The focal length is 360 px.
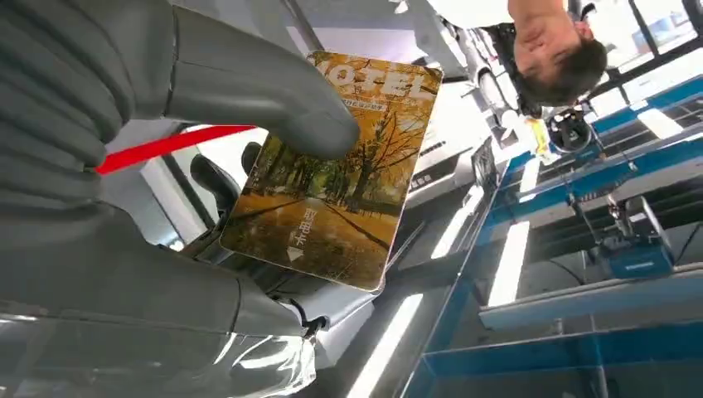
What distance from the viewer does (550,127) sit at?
1.956 m

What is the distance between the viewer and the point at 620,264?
196.6cm

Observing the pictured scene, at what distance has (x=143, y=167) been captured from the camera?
3.929 m

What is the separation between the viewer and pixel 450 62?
341.4 centimetres

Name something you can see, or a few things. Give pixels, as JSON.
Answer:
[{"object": "card", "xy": [336, 170]}]
